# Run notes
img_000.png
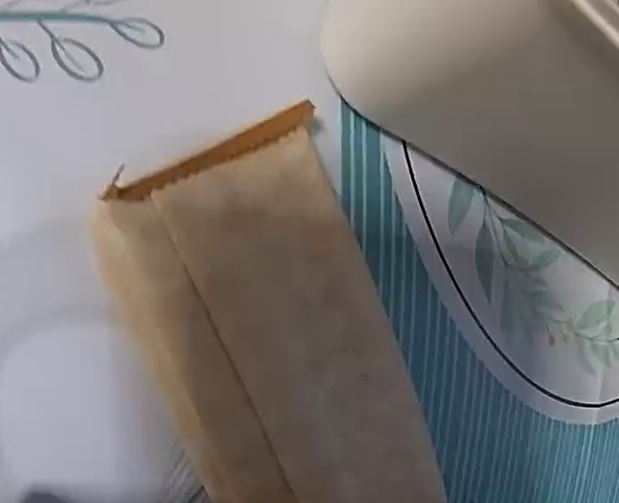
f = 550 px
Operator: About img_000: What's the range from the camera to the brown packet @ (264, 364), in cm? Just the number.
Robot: 12.6
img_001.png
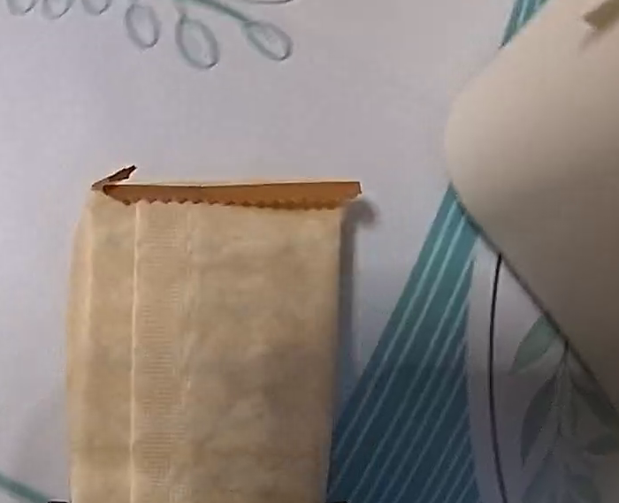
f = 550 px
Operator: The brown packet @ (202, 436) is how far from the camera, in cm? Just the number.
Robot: 8.4
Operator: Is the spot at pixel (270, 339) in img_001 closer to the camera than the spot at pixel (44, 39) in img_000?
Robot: yes
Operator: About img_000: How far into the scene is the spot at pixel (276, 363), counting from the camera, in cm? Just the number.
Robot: 12.7
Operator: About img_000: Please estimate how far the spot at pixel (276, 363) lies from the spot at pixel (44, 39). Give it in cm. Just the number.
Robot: 9.9
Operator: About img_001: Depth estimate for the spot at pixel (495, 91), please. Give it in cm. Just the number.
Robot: 11.6
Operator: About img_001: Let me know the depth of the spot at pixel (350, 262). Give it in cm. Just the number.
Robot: 11.1
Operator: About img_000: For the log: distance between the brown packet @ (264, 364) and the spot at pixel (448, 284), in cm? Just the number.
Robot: 6.3
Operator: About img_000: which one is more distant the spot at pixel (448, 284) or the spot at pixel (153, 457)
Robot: spot at pixel (448, 284)
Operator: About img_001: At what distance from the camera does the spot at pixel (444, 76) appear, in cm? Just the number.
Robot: 12.2
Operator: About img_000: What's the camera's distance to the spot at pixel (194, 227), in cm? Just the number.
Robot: 12.3
